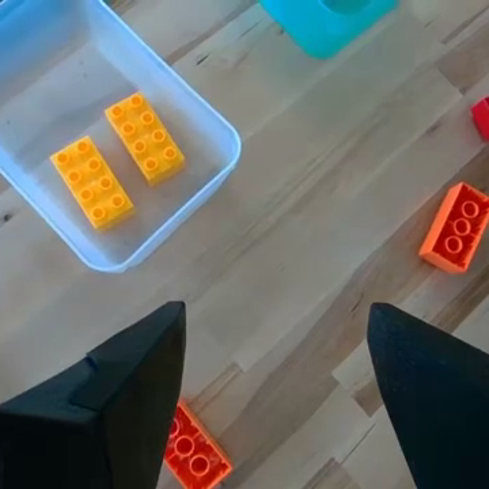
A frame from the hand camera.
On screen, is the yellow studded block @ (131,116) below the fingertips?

no

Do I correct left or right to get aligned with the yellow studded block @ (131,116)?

left

